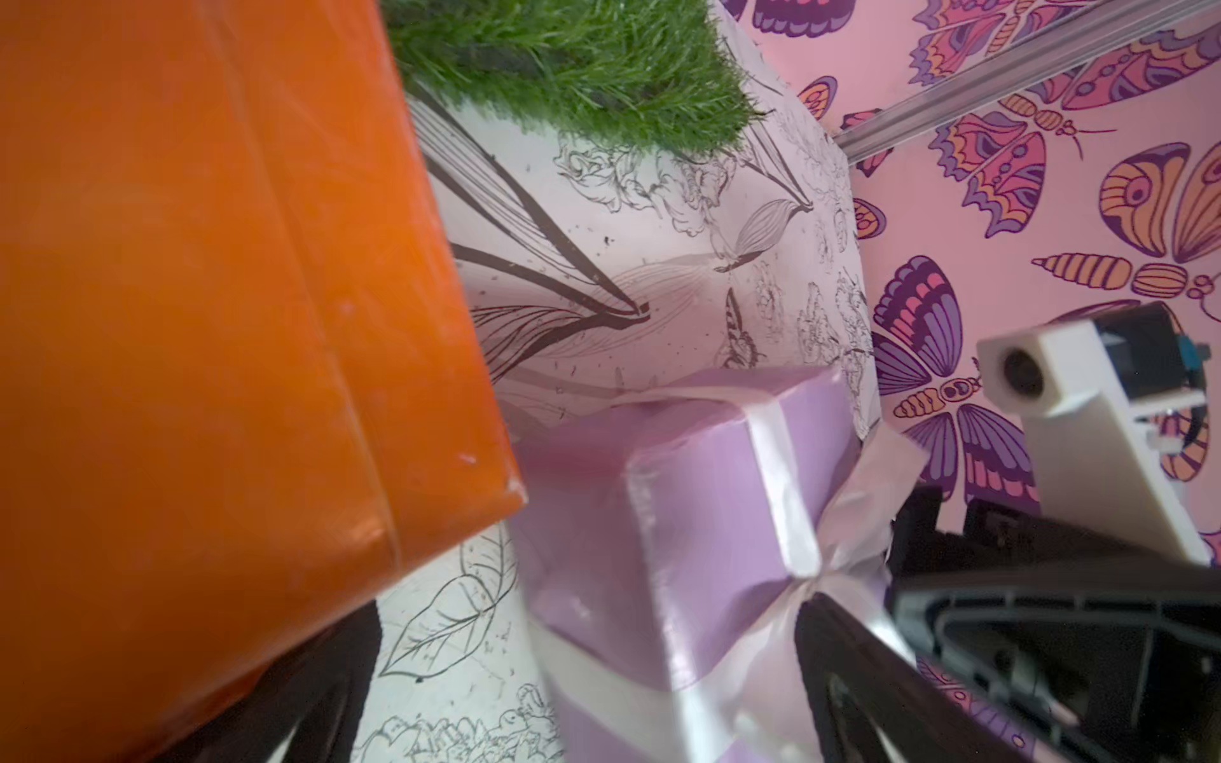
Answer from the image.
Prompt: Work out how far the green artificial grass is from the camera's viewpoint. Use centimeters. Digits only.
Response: 21.2

